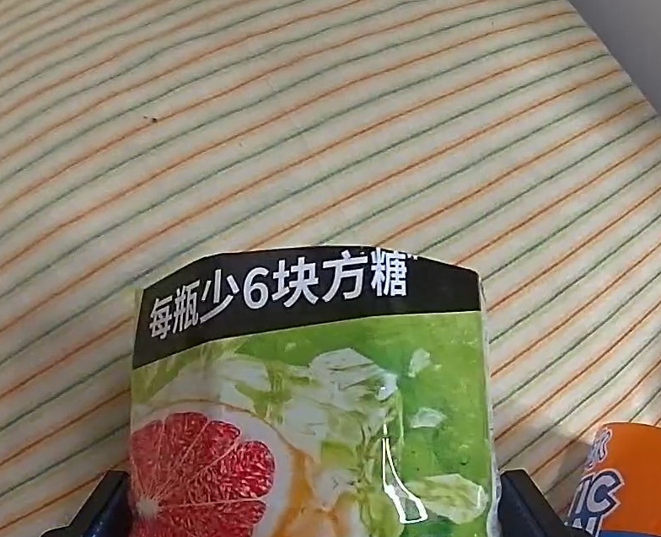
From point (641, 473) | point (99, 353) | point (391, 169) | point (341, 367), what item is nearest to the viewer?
point (341, 367)

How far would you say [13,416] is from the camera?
0.13 m

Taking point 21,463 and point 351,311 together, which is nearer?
point 351,311

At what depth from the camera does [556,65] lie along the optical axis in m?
0.21

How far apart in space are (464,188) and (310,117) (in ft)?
0.20

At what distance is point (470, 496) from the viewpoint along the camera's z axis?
76 millimetres

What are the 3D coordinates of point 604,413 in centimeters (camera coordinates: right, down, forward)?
(10.2, 5.1, 16.8)

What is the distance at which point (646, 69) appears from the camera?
25.0 centimetres

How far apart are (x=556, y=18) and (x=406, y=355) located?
222 millimetres

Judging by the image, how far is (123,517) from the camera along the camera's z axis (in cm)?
9.3

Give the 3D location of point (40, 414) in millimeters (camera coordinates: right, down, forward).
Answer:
(-88, 42, 136)

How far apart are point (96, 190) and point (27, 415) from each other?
0.07 meters

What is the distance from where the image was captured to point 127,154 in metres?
0.16

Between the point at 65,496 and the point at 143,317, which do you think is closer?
the point at 143,317

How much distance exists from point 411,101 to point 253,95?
58 mm

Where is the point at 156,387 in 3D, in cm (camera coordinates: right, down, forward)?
(-3.0, 2.0, 8.5)

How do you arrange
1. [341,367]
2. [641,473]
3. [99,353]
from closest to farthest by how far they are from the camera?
[341,367] < [641,473] < [99,353]

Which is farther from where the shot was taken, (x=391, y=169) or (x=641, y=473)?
(x=391, y=169)

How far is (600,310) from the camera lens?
0.18 m

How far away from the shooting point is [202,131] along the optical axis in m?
0.17

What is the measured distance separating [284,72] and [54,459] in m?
0.15

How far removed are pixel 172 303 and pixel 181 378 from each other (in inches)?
0.55

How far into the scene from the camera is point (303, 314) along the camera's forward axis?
0.08m
